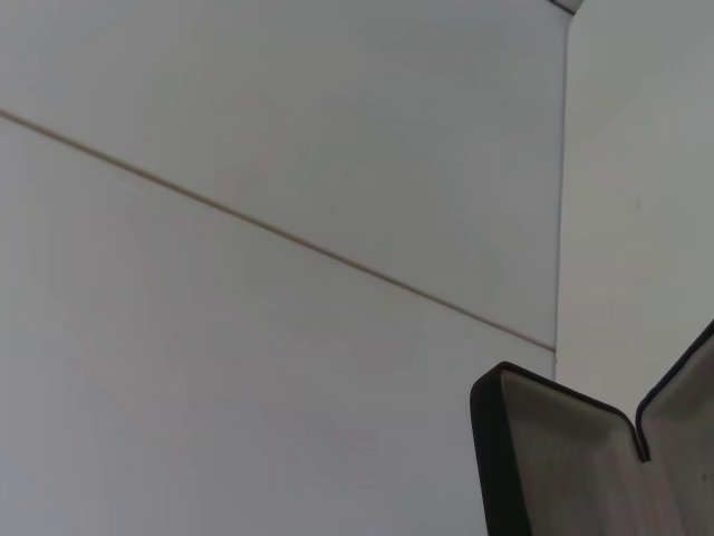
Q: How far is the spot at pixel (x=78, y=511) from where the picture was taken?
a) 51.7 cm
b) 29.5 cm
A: b) 29.5 cm
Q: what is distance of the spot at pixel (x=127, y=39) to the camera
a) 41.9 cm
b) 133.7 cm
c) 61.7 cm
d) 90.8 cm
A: a) 41.9 cm
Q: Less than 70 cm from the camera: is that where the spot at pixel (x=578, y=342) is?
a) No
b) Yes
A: b) Yes
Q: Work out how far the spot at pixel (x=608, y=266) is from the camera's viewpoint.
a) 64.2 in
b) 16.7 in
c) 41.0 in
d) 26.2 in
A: b) 16.7 in
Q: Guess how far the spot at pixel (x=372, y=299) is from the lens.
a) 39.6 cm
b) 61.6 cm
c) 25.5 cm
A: a) 39.6 cm
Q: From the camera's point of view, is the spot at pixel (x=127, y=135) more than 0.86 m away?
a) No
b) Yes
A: a) No
